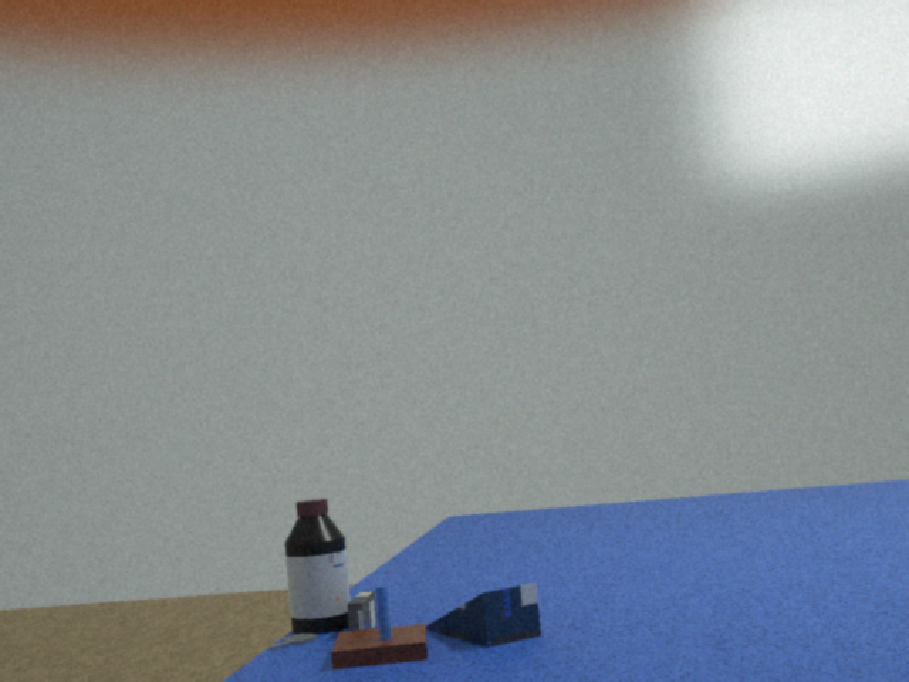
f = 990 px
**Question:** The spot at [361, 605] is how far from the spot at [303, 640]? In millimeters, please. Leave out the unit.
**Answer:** 60

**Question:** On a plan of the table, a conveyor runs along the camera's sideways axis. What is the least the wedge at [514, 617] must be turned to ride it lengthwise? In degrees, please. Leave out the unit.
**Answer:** 61

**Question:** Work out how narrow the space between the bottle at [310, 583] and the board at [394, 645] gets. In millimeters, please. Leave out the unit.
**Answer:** 72

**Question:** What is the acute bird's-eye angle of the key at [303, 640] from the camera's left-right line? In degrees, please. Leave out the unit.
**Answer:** 50

